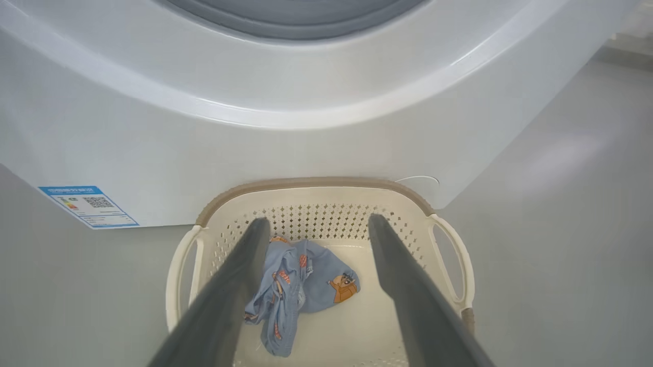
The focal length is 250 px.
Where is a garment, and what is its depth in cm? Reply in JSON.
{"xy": [301, 285], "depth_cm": 36.5}
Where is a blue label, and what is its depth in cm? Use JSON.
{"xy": [86, 206], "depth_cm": 32.1}
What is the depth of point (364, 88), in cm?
25.3
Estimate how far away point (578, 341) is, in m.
0.396
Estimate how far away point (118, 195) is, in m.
0.313
